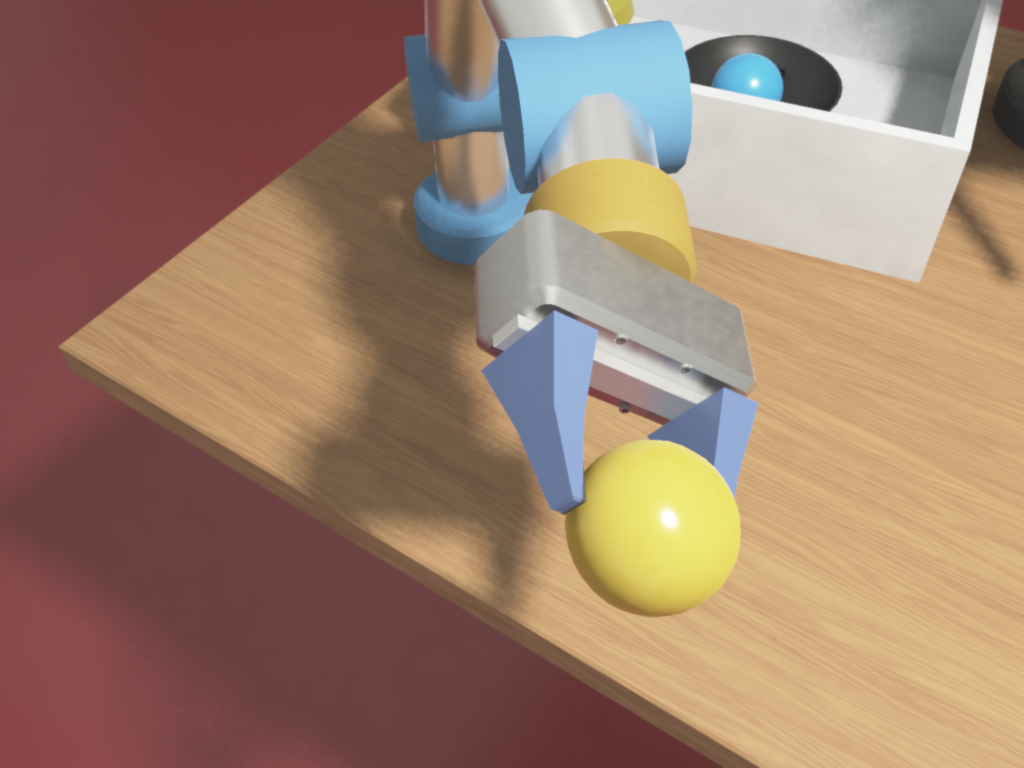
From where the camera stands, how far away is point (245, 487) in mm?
1748

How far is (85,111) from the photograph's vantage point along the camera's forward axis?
2509mm

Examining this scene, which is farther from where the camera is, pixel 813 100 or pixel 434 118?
pixel 813 100

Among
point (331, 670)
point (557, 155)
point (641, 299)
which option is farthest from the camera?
point (331, 670)

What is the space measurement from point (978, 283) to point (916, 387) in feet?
0.41

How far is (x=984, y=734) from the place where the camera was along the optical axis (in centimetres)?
53.6

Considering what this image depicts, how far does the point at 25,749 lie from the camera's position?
1454 mm

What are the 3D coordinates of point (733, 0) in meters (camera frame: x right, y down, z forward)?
(0.213, -0.368, 0.966)

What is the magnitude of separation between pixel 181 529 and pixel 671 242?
146.4cm

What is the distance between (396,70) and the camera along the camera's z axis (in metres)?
2.60

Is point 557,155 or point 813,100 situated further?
point 813,100

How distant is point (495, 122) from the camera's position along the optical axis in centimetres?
70.3

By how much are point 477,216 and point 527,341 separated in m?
0.43

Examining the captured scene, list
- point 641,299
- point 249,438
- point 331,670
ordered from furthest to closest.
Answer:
point 331,670
point 249,438
point 641,299

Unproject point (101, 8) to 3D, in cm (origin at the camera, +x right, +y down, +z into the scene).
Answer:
(-115.9, -106.0, 284.2)

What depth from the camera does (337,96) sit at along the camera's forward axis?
2527 millimetres

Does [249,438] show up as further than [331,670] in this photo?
No

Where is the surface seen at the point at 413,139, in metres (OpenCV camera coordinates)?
(-0.088, -0.218, 0.896)

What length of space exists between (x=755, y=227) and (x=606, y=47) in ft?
1.20

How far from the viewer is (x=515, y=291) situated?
1.201 ft

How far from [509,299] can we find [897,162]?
443 mm

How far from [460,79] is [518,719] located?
1.06 m

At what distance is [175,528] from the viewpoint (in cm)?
169.6
